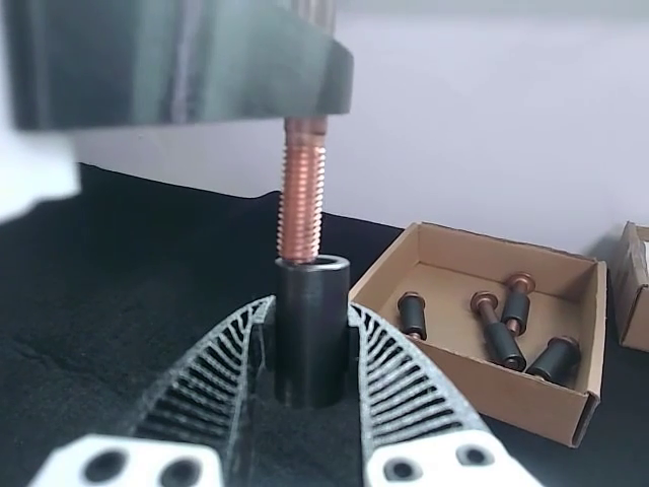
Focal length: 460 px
Someone sharing the camera's viewpoint is told to glance toward the cardboard box at x=442, y=263. With 12 o'clock straight ahead, should they glance nearer 9 o'clock or 3 o'clock? Return JSON.
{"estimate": "3 o'clock"}
If I flick the cardboard box at x=442, y=263 sideways toward whichever left-or-right border of the image is farthest, does it go right or left? Return JSON.
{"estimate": "left"}
